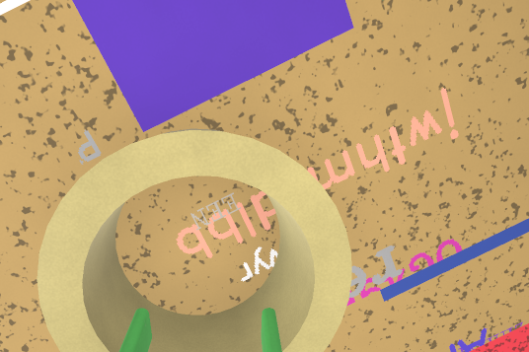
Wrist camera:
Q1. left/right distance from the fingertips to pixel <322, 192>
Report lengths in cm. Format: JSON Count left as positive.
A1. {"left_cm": -4}

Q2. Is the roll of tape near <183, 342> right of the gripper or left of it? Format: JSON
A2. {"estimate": "left"}

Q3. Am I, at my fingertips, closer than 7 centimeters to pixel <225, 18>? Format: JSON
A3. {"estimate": false}

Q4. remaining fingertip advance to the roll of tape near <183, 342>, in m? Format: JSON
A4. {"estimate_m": 0.02}

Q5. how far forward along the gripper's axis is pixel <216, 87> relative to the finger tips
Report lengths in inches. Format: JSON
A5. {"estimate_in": 2}

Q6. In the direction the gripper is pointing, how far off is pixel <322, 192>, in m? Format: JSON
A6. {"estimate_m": 0.01}

